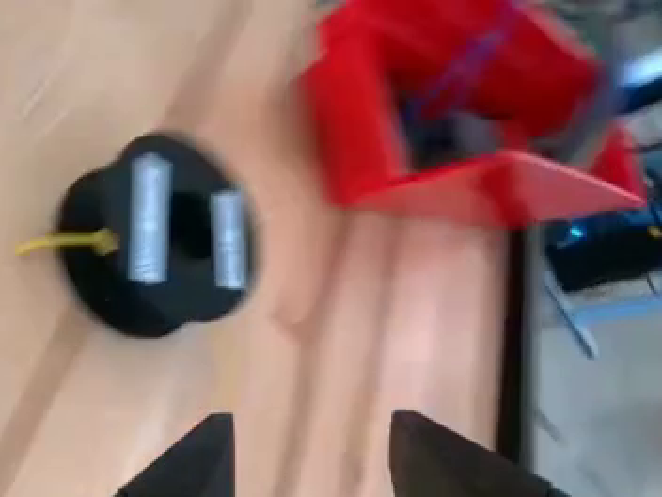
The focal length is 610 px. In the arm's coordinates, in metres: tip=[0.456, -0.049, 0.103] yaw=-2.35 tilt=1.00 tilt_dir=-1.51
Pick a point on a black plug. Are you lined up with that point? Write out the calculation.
Black plug: pixel (155, 238)
Going straight down, the gripper lands at: (16, 476)
Offset right in the image: about 0.022 m
Offset up in the image: about 0.076 m
Image right, in the arm's axes = (cos(yaw), sin(yaw)) = (cos(-2.35), sin(-2.35)) = (-0.703, -0.711)
Image up, in the arm's axes = (-sin(yaw), cos(yaw)) = (0.711, -0.703)
Move = offset right * image right + offset up * image up = 0.022 * (-0.703, -0.711) + 0.076 * (0.711, -0.703) = (0.039, -0.069) m
Target = tip + move = (0.456, -0.049) + (0.039, -0.069) = (0.495, -0.118) m
Length of the move = sqrt(0.039^2 + (-0.069)^2) = 0.079 m
Lined up (within 0.02 m)? 0.079 >= 0.02, so no
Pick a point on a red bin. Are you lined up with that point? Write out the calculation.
Red bin: pixel (454, 104)
Going straight down, the gripper lands at: (16, 476)
Offset right in the image: about 0.238 m
Offset up in the image: about 0.247 m
Image right, in the arm's axes = (cos(yaw), sin(yaw)) = (cos(-2.35), sin(-2.35)) = (-0.703, -0.711)
Image up, in the arm's axes = (-sin(yaw), cos(yaw)) = (0.711, -0.703)
Move = offset right * image right + offset up * image up = 0.238 * (-0.703, -0.711) + 0.247 * (0.711, -0.703) = (0.008, -0.343) m
Target = tip + move = (0.456, -0.049) + (0.008, -0.343) = (0.464, -0.392) m
Length of the move = sqrt(0.008^2 + (-0.343)^2) = 0.343 m
Lined up (within 0.02 m)? 0.343 >= 0.02, so no
